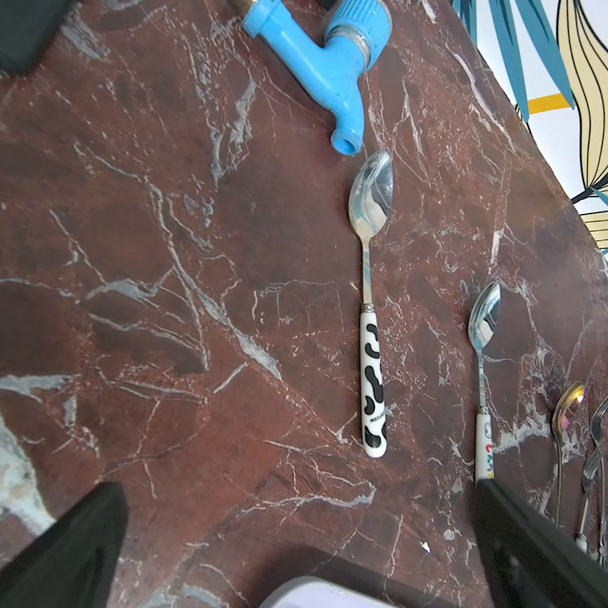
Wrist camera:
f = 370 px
Operator: How much lateral travel brings the tool tip in line with the cow-patterned handle at (373, 406), in metres? No need to be exact.
Robot: Estimate: 0.05 m right.
Operator: Aligning with the blue tap at (326, 68). Lateral correction? Vertical correction, in metres? No need to be exact.
Robot: Adjust 0.02 m right and 0.10 m up.
Operator: Along the approach vector, what's the offset from the TCP to the cow-patterned handle at (373, 406), in metres? No need to be exact.
Robot: Something like 0.11 m.
Operator: how far ahead along the gripper direction is the blue tap at (326, 68)
In metres, please. No need to be exact.
Robot: 0.19 m forward.
